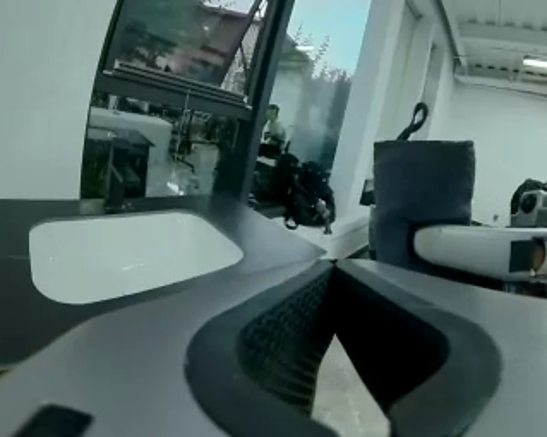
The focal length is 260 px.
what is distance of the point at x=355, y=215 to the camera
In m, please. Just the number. 2.08
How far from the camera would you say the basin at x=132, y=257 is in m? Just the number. 0.59
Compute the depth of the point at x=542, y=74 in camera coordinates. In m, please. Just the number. 2.16
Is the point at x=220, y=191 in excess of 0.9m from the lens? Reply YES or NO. YES
